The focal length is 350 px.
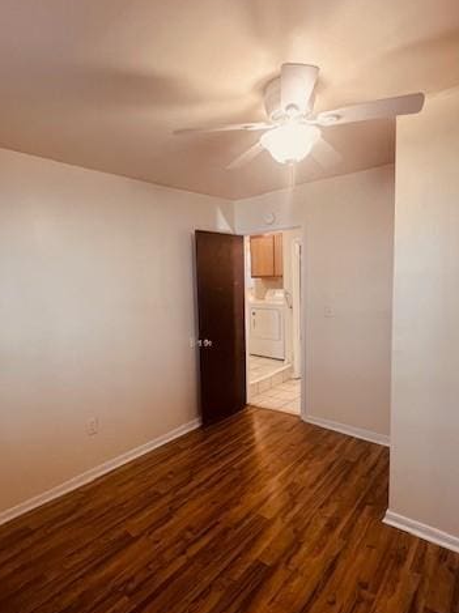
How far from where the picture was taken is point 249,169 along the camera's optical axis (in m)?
2.69

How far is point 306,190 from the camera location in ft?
10.7

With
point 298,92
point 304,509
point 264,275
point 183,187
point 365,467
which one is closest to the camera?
point 298,92

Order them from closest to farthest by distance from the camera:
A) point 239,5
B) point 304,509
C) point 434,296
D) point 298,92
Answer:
point 239,5 → point 298,92 → point 434,296 → point 304,509

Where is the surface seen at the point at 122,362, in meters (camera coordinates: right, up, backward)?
(-0.86, -0.46, -2.78)

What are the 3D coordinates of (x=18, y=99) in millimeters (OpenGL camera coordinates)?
(-949, 926, -1605)

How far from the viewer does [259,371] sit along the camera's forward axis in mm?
4830

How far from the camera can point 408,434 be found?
1.91 m

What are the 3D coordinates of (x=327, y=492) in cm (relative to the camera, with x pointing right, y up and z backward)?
(66, -126, -230)

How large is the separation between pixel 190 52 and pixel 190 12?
19 centimetres

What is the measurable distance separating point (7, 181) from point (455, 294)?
2.61 m

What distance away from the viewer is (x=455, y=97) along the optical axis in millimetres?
1692

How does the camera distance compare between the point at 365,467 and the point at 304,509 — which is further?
the point at 365,467

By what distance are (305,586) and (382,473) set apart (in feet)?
3.87

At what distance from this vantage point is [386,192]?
2.81m

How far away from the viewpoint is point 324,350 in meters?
3.24

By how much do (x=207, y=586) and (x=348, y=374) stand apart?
2040mm

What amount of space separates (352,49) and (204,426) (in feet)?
10.1

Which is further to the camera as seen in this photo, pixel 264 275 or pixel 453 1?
pixel 264 275

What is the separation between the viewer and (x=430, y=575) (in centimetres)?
163

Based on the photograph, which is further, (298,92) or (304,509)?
(304,509)

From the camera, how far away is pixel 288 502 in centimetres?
220

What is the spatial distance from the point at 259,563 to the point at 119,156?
8.35 feet
